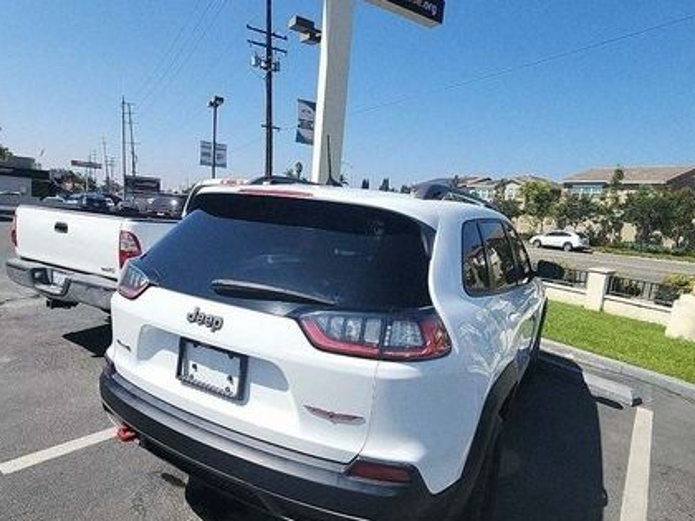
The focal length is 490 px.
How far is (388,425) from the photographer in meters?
1.79

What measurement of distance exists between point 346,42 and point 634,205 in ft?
110

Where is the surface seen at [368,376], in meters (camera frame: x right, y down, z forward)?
(0.08, 0.43, 1.78)

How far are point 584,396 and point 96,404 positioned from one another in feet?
15.2

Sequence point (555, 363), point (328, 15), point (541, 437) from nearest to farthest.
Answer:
point (541, 437), point (555, 363), point (328, 15)

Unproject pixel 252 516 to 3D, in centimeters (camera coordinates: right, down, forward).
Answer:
(-54, 145, 266)

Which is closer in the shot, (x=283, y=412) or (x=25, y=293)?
(x=283, y=412)

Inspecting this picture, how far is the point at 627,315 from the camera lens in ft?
30.8

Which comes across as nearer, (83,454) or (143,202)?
(83,454)

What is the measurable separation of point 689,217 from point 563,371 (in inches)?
1519

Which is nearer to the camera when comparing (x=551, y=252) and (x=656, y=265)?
(x=656, y=265)

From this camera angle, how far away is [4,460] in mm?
2970

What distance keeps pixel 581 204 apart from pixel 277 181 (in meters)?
45.2

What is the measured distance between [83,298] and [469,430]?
387cm

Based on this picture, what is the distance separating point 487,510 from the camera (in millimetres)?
2421

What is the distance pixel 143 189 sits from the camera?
124 feet

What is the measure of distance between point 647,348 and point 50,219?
7.73 meters

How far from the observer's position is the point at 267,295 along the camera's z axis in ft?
6.59

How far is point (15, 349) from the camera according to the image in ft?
16.2

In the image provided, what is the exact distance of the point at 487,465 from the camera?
7.68 feet

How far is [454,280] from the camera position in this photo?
217 cm

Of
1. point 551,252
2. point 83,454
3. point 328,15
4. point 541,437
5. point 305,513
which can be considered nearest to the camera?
point 305,513

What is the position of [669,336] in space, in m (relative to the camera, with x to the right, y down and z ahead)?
(5.12, 1.22, 7.82)
